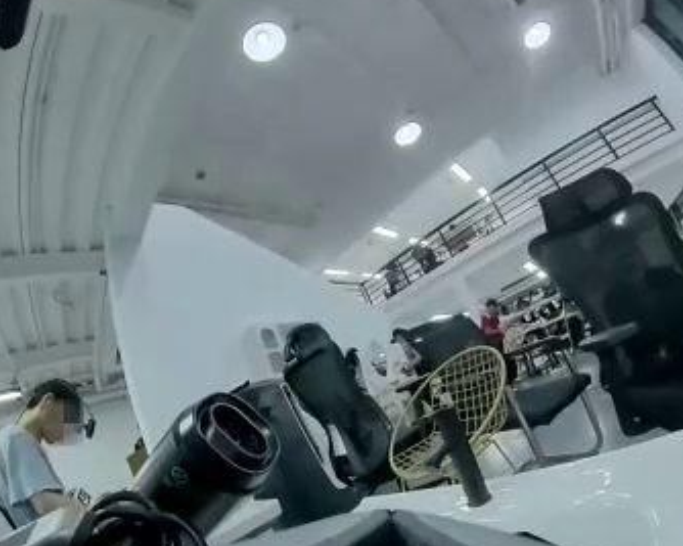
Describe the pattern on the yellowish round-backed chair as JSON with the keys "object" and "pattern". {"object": "yellowish round-backed chair", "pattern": "open wire grid"}
I want to know how far the surface at x=426, y=338 is from the camera. (in cm) Digits only. 147.4
Please identify which of the surface at x=322, y=479 and the surface at x=606, y=471 is nearest the camera. surface at x=606, y=471
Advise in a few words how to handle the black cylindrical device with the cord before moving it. Grip its body; keep the cord untangled.
I'd like the distance from the camera to the hair dryer at pixel x=211, y=452. (in cm) Digits only. 14.5
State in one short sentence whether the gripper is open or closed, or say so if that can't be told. The gripper's jaws can't be made out clearly enough to tell whether it is open or closed.
Which is nearer in depth, the counter at pixel x=634, y=504 or the spot at pixel x=465, y=452? counter
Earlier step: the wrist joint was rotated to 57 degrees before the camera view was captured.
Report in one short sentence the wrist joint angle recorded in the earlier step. The wrist joint was rotated to 57 degrees.
